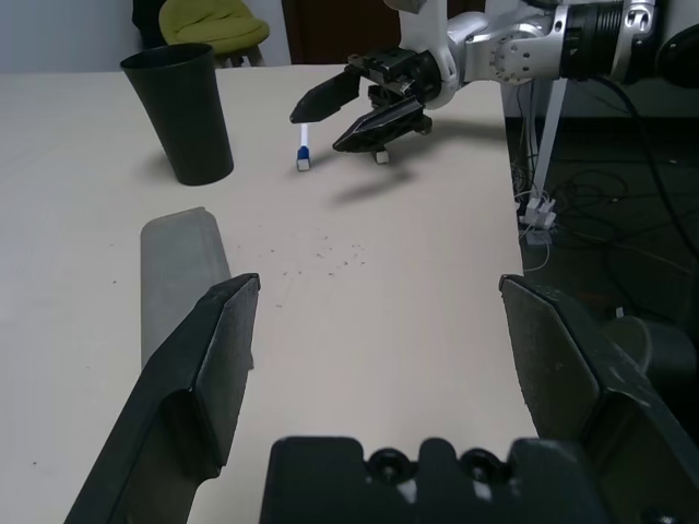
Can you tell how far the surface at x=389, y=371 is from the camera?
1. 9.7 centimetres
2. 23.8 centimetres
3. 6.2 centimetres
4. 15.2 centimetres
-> 2
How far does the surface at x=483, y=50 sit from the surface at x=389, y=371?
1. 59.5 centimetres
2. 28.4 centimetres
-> 2
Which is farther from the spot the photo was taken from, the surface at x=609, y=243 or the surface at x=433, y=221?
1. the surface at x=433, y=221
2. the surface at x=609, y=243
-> 2
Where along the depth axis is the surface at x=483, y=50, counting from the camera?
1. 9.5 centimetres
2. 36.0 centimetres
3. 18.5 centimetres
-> 2
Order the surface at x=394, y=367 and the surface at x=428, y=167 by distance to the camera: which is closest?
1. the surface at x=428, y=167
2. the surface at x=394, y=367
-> 2
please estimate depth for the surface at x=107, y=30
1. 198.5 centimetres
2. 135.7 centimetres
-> 1
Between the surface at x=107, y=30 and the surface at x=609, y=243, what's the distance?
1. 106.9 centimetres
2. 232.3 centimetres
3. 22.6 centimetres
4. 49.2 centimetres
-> 2
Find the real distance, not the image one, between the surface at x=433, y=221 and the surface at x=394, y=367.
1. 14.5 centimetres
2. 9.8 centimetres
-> 1
